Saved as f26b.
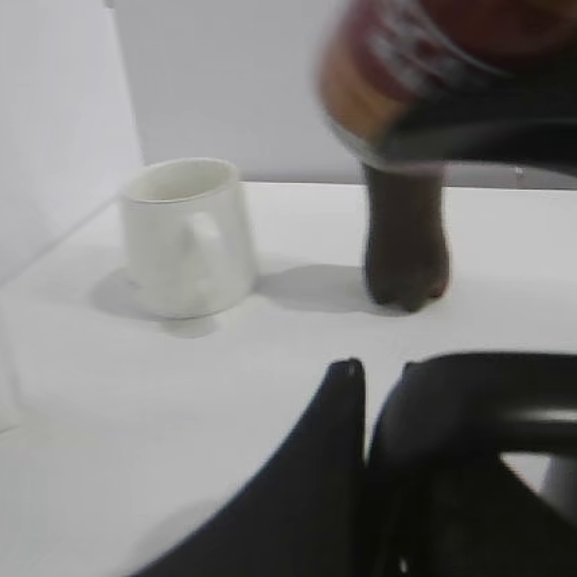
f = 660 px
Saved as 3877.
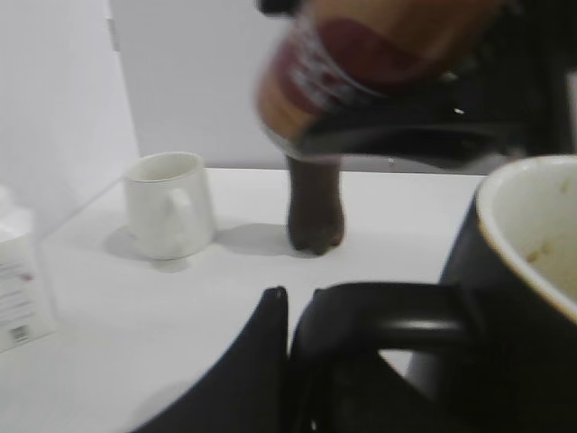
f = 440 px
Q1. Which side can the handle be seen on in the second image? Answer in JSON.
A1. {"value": "right"}

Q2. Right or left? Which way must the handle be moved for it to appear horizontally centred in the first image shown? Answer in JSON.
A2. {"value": "left"}

